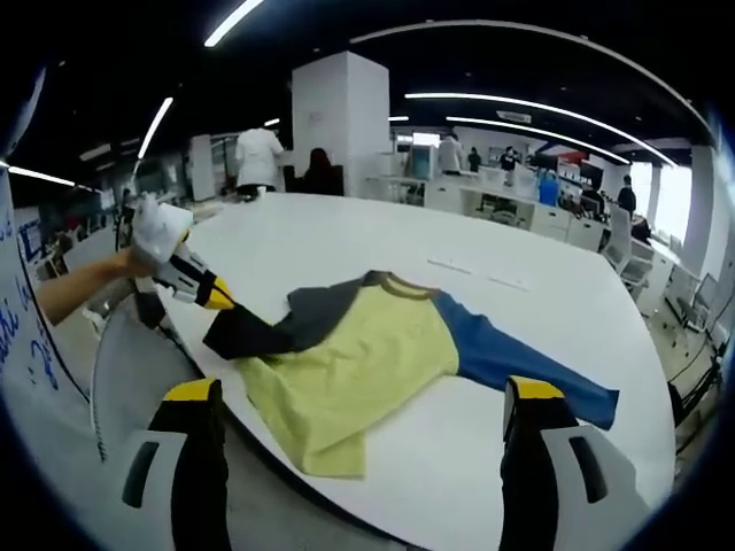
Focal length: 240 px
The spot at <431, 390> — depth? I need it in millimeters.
295 millimeters
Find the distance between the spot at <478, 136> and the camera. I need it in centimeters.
511.0 centimeters
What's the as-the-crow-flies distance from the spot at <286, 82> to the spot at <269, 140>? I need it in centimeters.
199.1 centimeters
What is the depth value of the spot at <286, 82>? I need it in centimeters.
293.4 centimeters
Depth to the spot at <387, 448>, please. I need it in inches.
8.9 inches
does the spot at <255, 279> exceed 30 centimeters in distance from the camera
Yes
